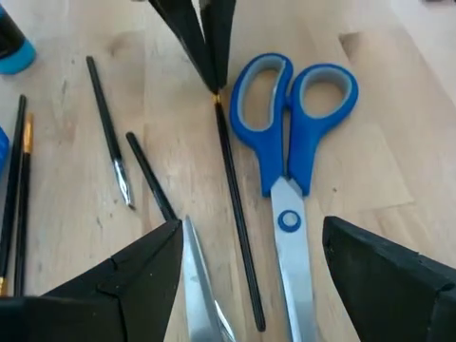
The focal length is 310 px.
(1) What is the current distance between the fingertips and the thin dark brush at 236,199 in inches? Roughly is fine. Digits only.
Solution: 2
